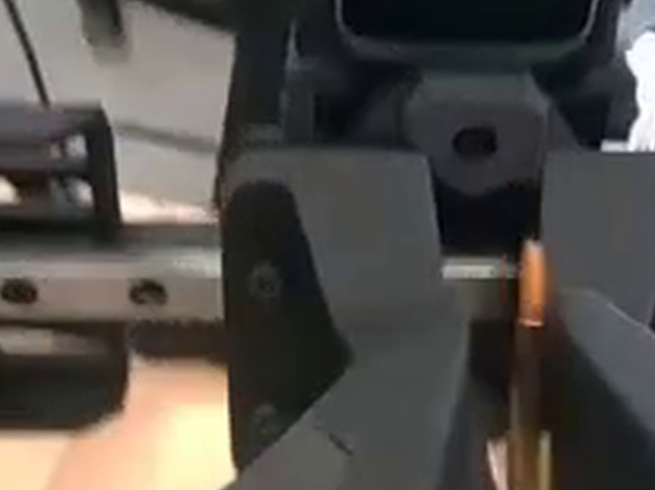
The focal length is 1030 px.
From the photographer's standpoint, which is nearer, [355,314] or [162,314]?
[355,314]

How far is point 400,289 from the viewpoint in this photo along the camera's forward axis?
0.14m

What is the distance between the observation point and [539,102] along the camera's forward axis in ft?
0.54

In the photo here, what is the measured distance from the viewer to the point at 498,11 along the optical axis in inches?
6.73

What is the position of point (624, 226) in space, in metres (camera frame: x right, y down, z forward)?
(0.043, -0.003, 0.143)

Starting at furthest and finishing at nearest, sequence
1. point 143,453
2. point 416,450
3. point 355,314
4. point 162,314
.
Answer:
point 143,453 → point 162,314 → point 355,314 → point 416,450

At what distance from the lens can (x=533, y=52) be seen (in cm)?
17.5

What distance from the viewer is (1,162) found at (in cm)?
16.0

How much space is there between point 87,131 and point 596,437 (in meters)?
0.09

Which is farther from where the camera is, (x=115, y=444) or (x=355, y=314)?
(x=115, y=444)

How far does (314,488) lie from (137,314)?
4.26 inches

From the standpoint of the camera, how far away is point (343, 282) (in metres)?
0.14

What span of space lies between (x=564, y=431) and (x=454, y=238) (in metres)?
0.08

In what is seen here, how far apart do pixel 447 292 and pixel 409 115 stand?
0.121ft

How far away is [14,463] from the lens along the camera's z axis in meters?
0.53

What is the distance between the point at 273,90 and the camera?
1.12 metres

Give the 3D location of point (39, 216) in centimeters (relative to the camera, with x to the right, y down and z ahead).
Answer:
(-4.6, -0.5, 17.3)
